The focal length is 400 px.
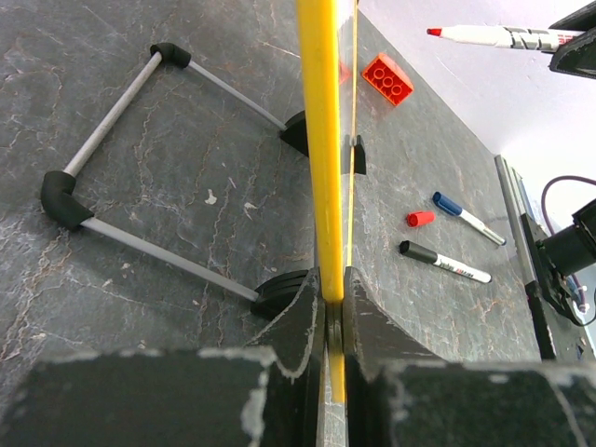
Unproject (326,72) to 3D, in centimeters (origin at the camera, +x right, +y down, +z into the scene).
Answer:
(0.5, -2.4, 6.4)

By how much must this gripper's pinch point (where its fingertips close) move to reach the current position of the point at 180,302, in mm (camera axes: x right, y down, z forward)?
(-65, 15, 33)

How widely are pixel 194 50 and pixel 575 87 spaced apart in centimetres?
71.2

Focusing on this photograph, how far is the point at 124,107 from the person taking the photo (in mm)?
222

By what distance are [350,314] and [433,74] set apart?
748 mm

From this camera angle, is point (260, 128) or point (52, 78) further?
point (260, 128)

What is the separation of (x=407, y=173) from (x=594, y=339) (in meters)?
0.40

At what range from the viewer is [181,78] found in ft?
0.88

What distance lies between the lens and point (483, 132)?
30.71 inches

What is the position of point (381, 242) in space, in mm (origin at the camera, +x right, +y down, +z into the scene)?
(66, 15, 314)

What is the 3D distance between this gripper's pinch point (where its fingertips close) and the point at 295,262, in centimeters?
9.4

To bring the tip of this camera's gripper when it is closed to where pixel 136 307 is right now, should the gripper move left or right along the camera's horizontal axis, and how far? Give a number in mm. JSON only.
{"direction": "left", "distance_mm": 79}

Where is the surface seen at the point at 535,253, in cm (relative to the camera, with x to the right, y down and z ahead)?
(33.3, 4.3, 53.2)

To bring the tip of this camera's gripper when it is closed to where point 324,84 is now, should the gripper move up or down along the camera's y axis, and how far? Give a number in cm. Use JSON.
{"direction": "up", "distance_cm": 4.2}

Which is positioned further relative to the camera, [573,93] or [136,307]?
[573,93]

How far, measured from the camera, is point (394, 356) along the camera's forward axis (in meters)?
0.07

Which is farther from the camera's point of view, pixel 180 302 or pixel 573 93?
pixel 573 93

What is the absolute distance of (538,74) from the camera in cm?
68.8

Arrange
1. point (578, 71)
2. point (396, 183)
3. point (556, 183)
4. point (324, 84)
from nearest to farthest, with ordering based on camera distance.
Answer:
1. point (324, 84)
2. point (578, 71)
3. point (396, 183)
4. point (556, 183)

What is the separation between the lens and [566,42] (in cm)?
19.0

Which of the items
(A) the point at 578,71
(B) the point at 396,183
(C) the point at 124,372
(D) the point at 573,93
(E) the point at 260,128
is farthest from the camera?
(D) the point at 573,93

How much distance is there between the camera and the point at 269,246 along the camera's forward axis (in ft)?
0.77

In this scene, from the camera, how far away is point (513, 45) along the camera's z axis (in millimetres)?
190

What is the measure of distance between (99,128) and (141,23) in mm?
110

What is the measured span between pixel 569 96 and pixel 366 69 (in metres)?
0.47

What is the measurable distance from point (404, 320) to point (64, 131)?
0.742 ft

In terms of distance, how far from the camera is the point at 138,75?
24.2 centimetres
